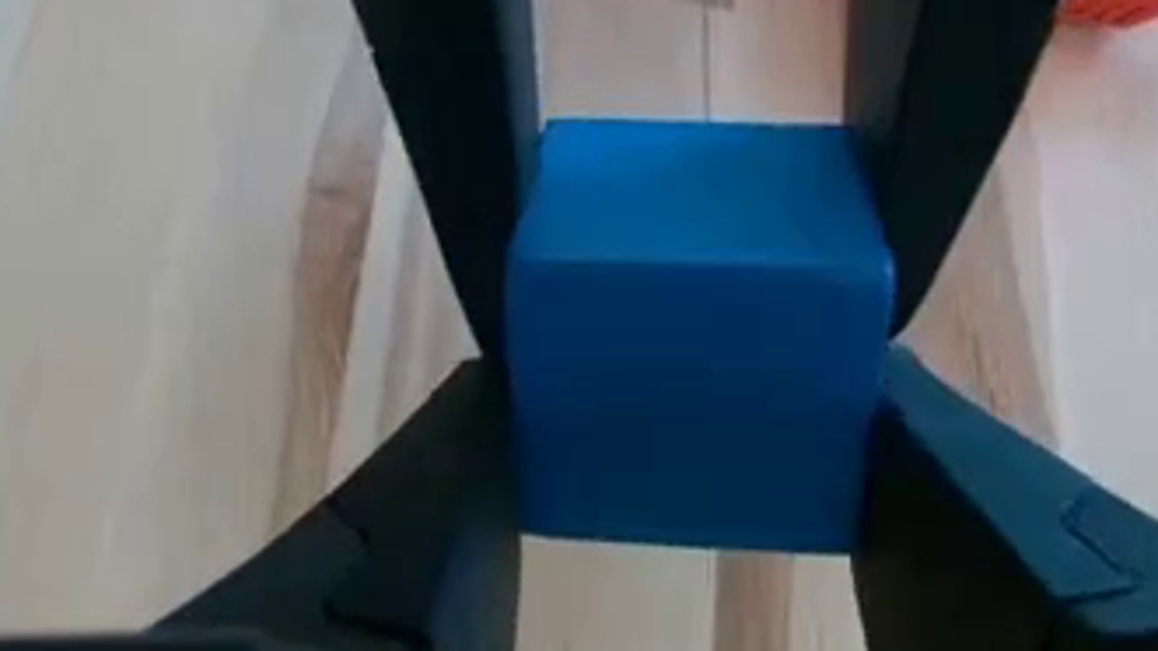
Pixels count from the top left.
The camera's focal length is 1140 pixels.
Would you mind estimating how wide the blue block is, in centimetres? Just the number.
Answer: 3.0
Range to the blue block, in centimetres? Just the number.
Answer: 8.8
